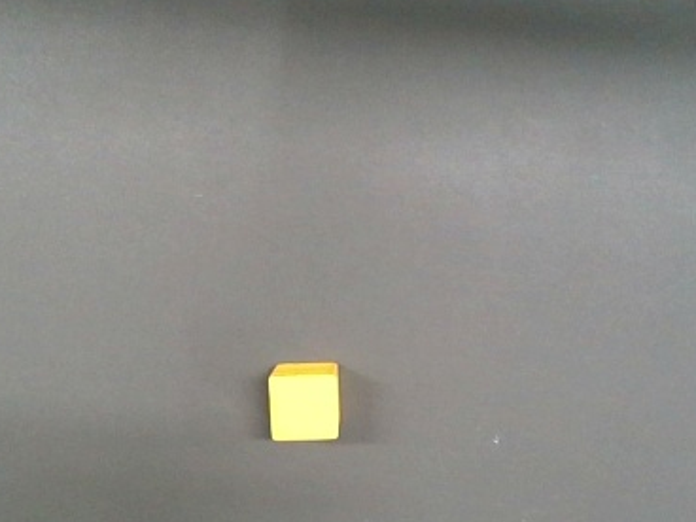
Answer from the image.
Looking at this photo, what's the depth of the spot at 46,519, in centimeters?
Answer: The depth is 60.0 centimetres.
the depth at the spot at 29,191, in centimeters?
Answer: I'd say 58.6 centimetres.
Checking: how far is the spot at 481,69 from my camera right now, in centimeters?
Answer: It's 57.9 centimetres away.
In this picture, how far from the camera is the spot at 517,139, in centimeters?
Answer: The camera is 58.2 centimetres from the spot at 517,139.
